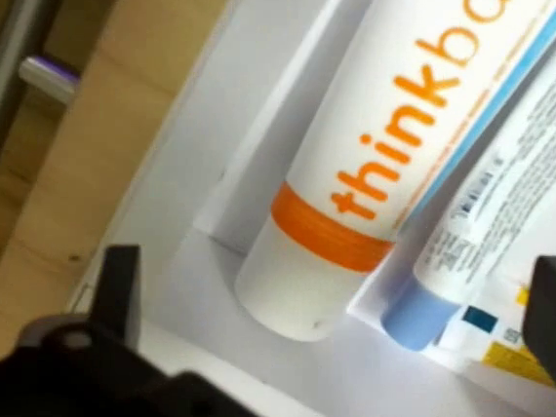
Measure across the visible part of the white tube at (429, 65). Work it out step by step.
True span ≈ 4.1 cm
Endpoints: (363, 20), (495, 110)
Span in pixels = sqrt((495 - 363)^2 + (110 - 20)^2) = 160 px
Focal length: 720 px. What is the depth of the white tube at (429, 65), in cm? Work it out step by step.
Distance from the camera = focal length * true span / span in pixels = 720 * 4.1 / 160 = 18.4 cm
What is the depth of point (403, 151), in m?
0.19
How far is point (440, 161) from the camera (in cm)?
18.9
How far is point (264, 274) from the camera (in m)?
0.21
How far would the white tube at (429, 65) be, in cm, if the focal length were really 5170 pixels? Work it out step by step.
Distance from the camera = focal length * true span / span in pixels = 5170 * 4.1 / 160 = 132.5 cm
